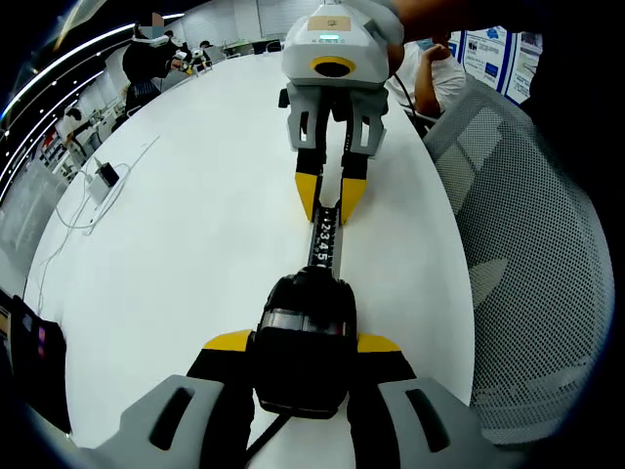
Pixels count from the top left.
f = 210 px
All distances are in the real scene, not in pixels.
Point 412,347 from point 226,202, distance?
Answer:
~24.7 centimeters.
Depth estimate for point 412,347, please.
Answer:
~14.0 centimeters.
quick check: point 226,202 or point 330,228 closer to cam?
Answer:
Point 330,228.
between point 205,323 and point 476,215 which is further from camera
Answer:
Point 476,215.
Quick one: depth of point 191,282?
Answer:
~17.9 centimeters.
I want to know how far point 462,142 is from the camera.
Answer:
~21.9 centimeters.
